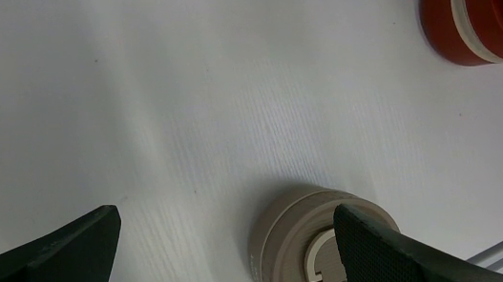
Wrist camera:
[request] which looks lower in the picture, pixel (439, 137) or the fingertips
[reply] the fingertips
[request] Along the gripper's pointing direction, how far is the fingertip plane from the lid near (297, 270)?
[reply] ~39 millimeters
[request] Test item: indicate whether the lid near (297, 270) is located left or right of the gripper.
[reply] right
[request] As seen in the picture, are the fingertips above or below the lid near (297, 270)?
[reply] above
